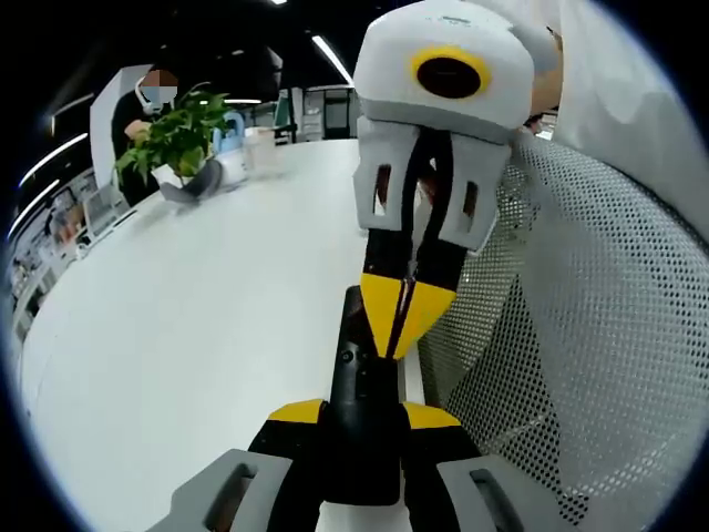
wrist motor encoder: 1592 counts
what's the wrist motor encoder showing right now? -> 1592 counts
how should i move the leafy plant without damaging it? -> hold it by the pot and keep it upright, rather than pulling on the leaves.
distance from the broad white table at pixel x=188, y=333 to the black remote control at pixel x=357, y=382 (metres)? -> 0.156m
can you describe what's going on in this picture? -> two grippers with yellow tips are meeting at a long black object above a mostly bare white table. there's a leafy plant and a person wearing headphones toward the back, and a grey mesh surface on the right. the background looks like an office with strip lights on a dark ceiling.
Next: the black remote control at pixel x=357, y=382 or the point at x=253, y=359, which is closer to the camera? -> the black remote control at pixel x=357, y=382
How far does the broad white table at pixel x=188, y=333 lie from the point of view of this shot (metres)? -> 0.161m
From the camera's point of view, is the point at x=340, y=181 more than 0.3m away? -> yes
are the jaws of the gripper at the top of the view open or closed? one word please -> closed
